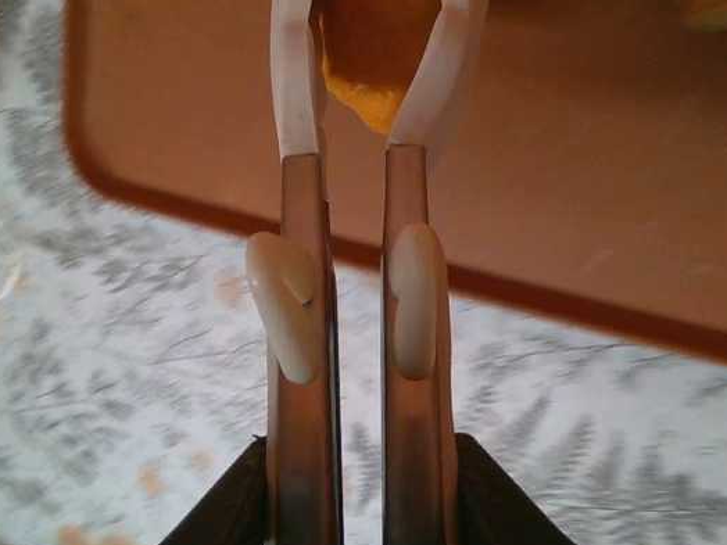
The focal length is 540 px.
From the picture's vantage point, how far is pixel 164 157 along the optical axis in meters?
0.251

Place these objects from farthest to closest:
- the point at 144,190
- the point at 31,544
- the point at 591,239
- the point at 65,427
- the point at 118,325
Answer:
1. the point at 31,544
2. the point at 65,427
3. the point at 118,325
4. the point at 144,190
5. the point at 591,239

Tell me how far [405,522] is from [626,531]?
0.190 metres

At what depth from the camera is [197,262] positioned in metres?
0.260

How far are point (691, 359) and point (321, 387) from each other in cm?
17.4

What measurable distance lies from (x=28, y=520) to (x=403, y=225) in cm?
38.4

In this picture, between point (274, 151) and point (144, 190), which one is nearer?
point (274, 151)

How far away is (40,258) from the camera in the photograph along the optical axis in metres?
0.295

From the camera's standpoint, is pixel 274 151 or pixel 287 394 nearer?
pixel 287 394

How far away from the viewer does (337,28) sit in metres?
0.121

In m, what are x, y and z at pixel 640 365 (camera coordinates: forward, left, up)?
(0.203, -0.103, -0.035)

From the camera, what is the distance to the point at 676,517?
0.208 metres

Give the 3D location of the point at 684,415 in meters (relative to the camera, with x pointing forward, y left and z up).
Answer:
(0.201, -0.119, -0.053)

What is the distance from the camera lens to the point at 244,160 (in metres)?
0.237

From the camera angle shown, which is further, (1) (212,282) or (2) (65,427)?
(2) (65,427)

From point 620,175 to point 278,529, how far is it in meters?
0.169

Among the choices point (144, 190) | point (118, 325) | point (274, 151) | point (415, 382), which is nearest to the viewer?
point (415, 382)

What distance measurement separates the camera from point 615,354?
0.205 m

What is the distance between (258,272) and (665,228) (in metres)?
0.165

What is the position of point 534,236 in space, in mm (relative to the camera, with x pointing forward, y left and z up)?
(203, -64, 13)

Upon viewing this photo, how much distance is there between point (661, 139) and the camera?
0.602 feet

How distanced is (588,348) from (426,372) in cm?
15.6

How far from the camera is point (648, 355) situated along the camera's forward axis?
20.1 cm
